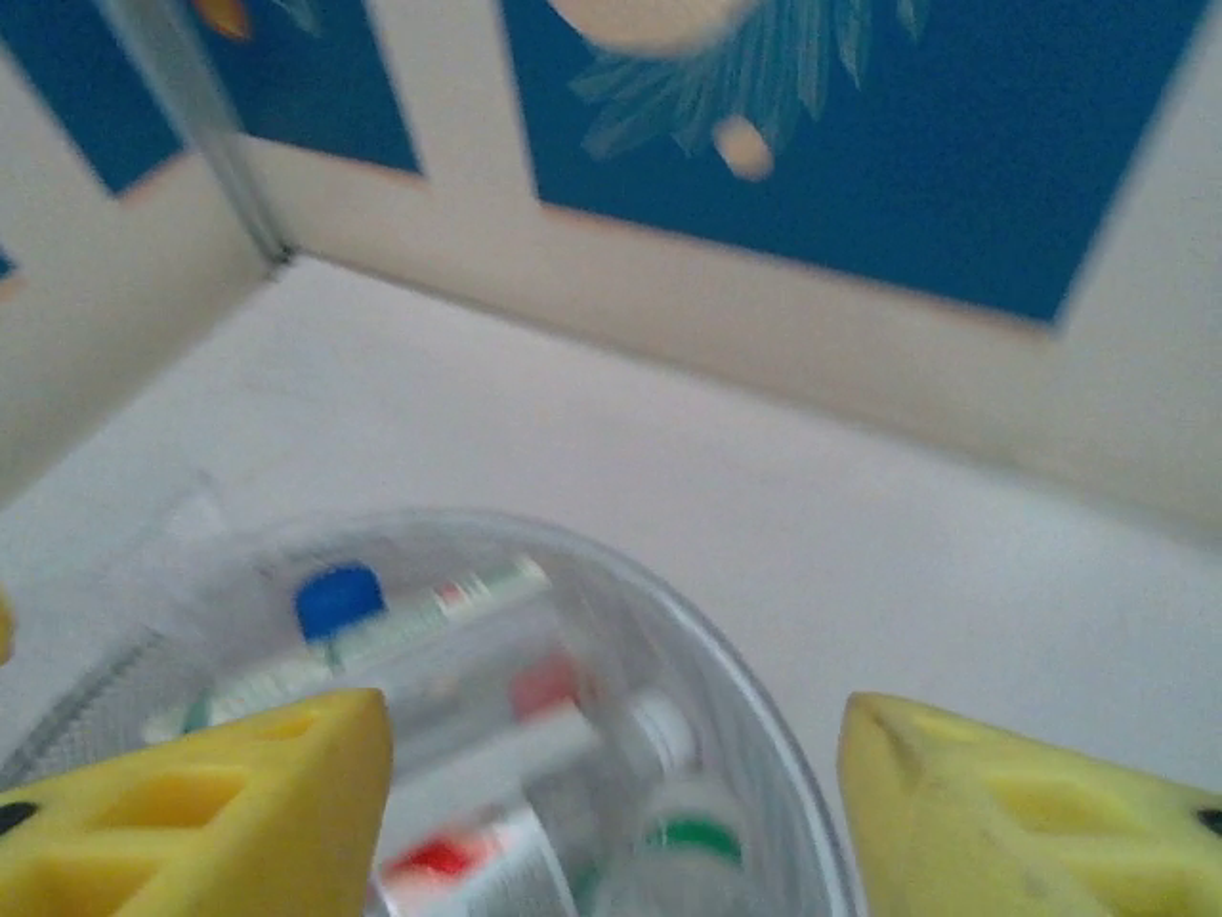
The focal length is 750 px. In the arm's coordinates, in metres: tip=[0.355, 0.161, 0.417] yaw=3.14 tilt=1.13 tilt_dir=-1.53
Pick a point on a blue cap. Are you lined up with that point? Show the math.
Blue cap: at (337, 597)
Going straight down, the gripper lands at: (664, 899)
Gap right in the image ≈ -0.111 m
Gap up in the image ≈ 0.091 m
Image right, in the arm's axes = (cos(yaw), sin(yaw)) = (cos(3.14), sin(3.14)) = (-1.000, 0.002)
Image up, in the arm's axes = (-sin(yaw), cos(yaw)) = (-0.002, -1.000)
Move = gap right × image right + gap up × image up = -0.111 × (-1.000, 0.002) + 0.091 × (-0.002, -1.000) = (0.111, -0.091) m
Goal = tip + move = (0.355, 0.161) + (0.111, -0.091) = (0.466, 0.070) m
Length of the move = √(0.111² + (-0.091)²) = 0.144 m
Lined up (within 0.02 m)? 0.144 ≥ 0.02, so no
